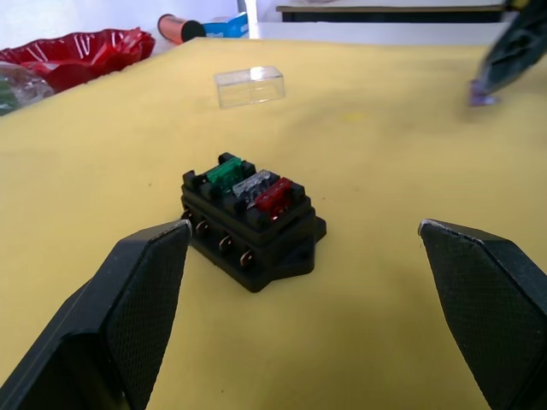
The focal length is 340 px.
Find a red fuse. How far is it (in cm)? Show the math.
Position in the image: (274, 201)
Opposite edges: (268, 188), (286, 209)
Apparent size = √((286 − 268)² + (209 − 188)²) = 28 px
Physical size ≈ 1.2 cm
Distance = focal length × physical size / apparent size = 340 × 1.2 / 28 = 14.6 cm
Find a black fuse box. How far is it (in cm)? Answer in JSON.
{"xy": [257, 225], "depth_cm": 14.1}
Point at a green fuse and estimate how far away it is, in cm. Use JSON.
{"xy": [226, 174], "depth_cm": 16.3}
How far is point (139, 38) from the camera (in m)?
0.546
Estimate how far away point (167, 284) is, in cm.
8.2
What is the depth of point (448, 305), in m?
0.087
